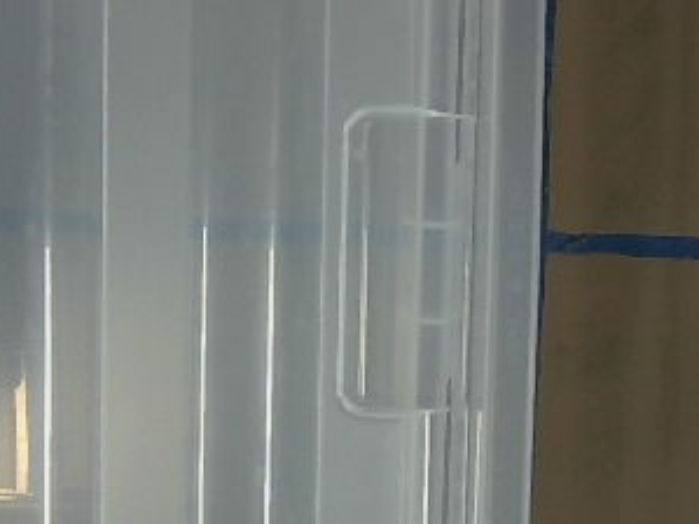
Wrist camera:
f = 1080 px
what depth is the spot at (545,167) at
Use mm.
472 millimetres
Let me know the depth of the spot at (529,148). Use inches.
12.6 inches
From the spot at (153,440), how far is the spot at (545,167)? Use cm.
20.1 centimetres
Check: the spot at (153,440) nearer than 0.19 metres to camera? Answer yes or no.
no
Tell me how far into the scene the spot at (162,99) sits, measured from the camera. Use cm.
42.4 centimetres
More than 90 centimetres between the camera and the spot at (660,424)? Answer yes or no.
no
